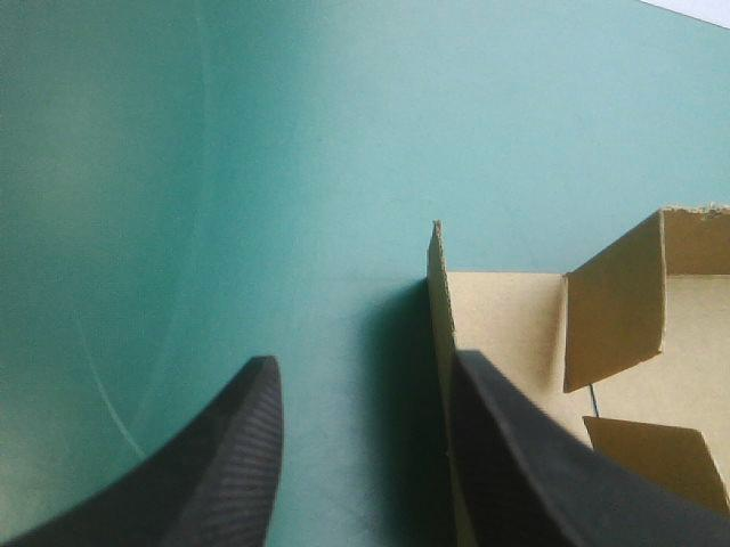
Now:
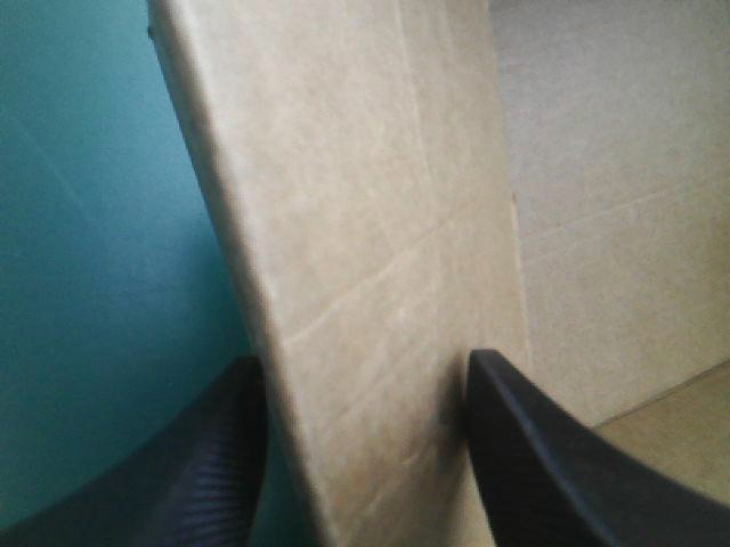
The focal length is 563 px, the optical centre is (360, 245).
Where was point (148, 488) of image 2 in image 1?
on the gripper
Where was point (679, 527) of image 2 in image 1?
on the gripper
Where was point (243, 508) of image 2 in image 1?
on the gripper
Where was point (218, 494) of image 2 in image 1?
on the gripper
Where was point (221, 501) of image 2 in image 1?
on the gripper
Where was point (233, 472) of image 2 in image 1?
on the gripper
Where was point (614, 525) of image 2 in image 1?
on the gripper
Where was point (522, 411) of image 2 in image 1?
on the gripper
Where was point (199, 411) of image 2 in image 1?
on the gripper
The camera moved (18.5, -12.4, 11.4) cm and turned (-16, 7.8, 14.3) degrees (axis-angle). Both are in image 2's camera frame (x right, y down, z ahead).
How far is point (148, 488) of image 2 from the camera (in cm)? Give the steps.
In image 1: it moves with the camera, so can't triangulate
Depth ≈ 7.2 cm
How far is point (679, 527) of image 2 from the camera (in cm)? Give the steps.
In image 1: it moves with the camera, so can't triangulate
Depth ≈ 5.9 cm
